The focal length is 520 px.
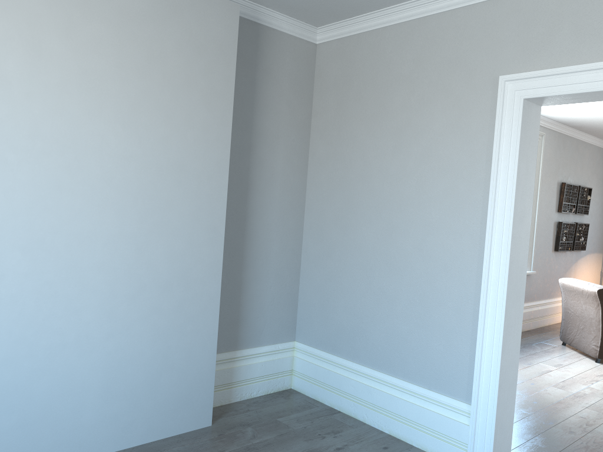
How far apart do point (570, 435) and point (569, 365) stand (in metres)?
1.95

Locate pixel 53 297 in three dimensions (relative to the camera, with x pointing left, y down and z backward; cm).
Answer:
(122, 37, -257)

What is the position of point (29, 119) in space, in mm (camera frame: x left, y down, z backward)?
(1271, -484, -2442)

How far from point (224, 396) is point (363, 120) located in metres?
2.14

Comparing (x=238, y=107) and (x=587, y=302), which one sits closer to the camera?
(x=238, y=107)

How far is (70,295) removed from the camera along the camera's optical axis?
2628 millimetres

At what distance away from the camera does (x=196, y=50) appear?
9.85 feet

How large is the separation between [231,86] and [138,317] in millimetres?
1460

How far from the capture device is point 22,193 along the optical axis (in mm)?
2444

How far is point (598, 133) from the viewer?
7.49 m

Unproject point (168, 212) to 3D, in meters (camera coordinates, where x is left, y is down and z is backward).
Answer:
(0.75, -0.06, -2.96)

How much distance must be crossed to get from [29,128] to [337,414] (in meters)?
2.60

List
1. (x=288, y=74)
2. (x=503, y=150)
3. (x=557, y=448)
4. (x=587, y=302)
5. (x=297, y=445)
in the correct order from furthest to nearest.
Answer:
(x=587, y=302) > (x=288, y=74) > (x=557, y=448) > (x=297, y=445) > (x=503, y=150)

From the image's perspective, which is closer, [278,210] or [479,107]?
[479,107]

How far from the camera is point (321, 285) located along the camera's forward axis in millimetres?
3879

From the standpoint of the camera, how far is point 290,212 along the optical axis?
12.9 ft

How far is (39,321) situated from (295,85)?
2.36 meters

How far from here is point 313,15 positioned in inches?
143

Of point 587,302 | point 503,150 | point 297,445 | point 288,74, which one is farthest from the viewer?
point 587,302

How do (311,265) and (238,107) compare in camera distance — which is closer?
(238,107)

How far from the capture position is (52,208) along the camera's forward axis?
2538 millimetres

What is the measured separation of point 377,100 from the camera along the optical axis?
3.54 meters

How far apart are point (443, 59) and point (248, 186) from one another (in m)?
1.52
